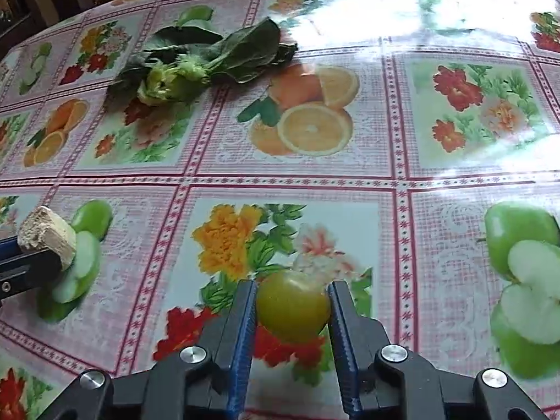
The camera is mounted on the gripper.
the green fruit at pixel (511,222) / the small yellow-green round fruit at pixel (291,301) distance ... 114 mm.
